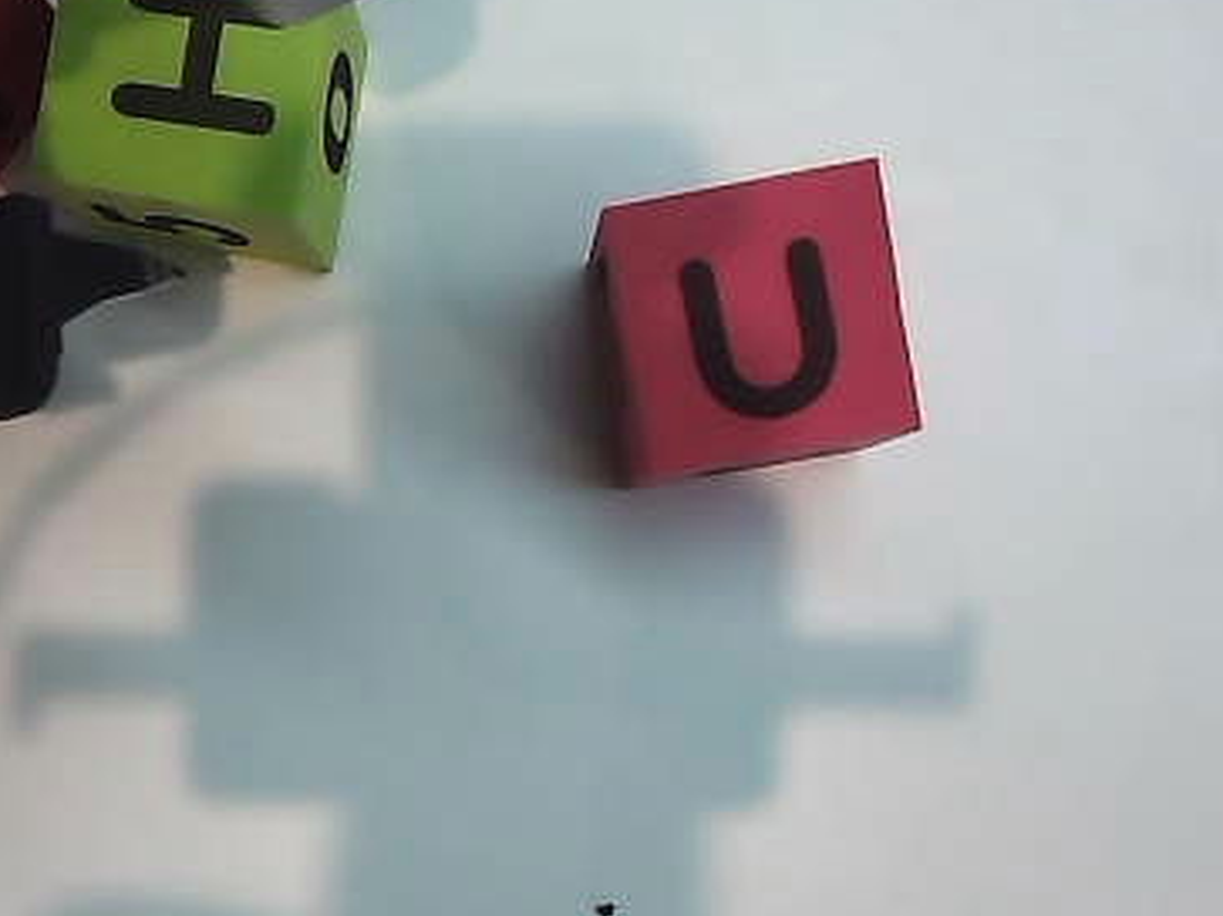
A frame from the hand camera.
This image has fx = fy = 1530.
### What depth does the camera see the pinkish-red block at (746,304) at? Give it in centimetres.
approx. 27.8 centimetres

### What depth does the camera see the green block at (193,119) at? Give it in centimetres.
approx. 28.5 centimetres

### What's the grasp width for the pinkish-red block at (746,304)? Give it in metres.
approx. 0.052 metres

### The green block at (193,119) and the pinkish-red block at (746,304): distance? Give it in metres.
approx. 0.108 metres

